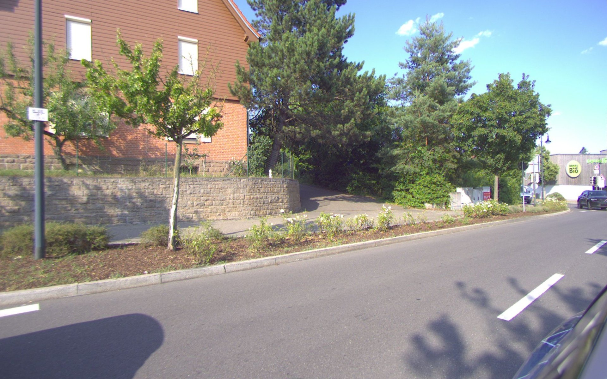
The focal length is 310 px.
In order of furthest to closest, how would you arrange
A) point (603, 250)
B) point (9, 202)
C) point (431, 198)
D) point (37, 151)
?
point (431, 198) → point (37, 151) → point (9, 202) → point (603, 250)

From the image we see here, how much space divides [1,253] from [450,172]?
66.9 feet

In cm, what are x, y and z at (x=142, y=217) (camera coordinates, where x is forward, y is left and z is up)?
(1130, 567, -111)

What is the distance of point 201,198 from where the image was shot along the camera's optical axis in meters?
12.3

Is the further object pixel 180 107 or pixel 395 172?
pixel 395 172

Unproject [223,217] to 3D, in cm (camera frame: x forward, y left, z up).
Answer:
(1254, 303, -123)

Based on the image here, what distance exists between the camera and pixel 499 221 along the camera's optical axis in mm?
13393

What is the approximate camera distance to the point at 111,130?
1357 centimetres

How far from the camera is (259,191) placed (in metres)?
13.5

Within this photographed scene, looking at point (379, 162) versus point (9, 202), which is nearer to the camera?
point (9, 202)

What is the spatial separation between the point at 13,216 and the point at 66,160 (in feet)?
11.8

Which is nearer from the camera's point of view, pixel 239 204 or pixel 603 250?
pixel 603 250

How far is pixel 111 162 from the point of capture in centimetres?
1351

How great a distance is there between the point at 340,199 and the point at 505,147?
9.64m

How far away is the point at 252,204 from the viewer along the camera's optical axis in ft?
43.2

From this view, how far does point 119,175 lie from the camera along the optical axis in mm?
11393

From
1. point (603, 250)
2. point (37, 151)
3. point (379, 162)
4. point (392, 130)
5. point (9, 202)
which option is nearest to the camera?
point (603, 250)

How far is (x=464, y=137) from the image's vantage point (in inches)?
686

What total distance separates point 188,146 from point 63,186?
554cm

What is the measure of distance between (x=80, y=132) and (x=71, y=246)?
9.48 metres

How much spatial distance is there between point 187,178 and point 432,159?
1395 cm

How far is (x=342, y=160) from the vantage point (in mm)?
27838

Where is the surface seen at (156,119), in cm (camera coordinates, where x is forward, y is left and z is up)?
(603, 274, 123)
